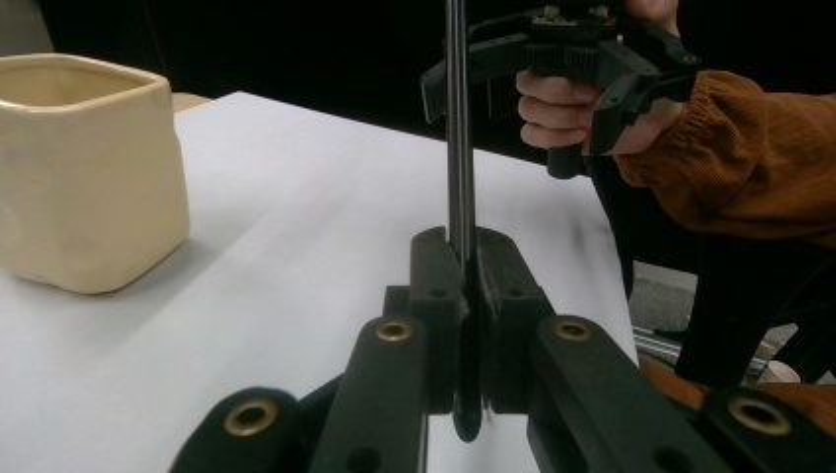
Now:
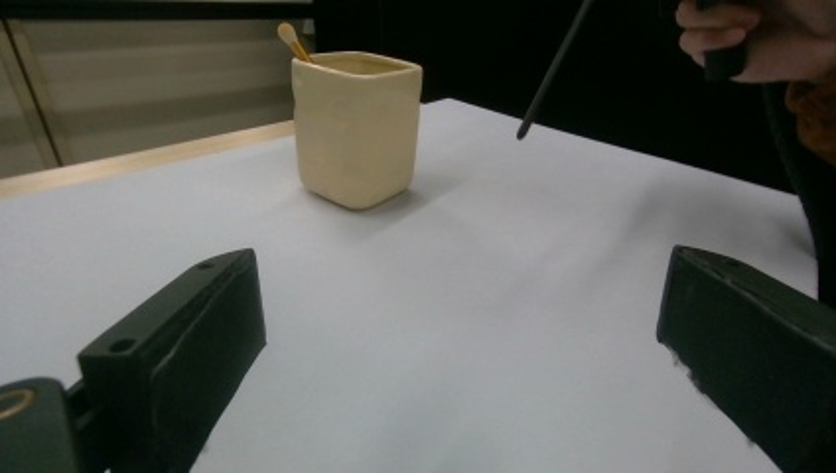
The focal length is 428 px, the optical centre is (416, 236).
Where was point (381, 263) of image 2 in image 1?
[147, 381]
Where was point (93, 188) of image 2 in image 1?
out of view
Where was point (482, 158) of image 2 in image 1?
[286, 175]
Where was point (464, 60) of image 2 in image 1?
[258, 38]
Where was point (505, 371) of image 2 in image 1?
out of view
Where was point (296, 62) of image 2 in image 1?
out of view
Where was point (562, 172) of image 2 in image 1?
[381, 181]
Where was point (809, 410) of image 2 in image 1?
on the gripper
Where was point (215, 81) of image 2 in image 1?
out of view
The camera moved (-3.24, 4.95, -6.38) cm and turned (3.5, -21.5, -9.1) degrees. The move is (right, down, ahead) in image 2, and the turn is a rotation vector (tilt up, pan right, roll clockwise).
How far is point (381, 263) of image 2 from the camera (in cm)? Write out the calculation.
Match in image 1: (147, 381)
Lens distortion: small
With the camera's turn undone = (147, 381) rotated by (-3.5, 21.5, 9.1) degrees = (314, 360)
Parallax in y = 360 - 263 = 97 px
Pixels from centre = 360 - 236 = 124 px
Depth = (focal length · move down - pixels from centre · move ahead) / parallax = (428 · 4.95 - 124 · (-6.38)) / 97 = (2118.6 - (-791.12)) / 97 = 2909.72 / 97 = 30.0 cm
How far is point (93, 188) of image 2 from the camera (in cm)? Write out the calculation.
Match in image 1: out of view, so can't triangulate
Depth ≈ 34.9 cm
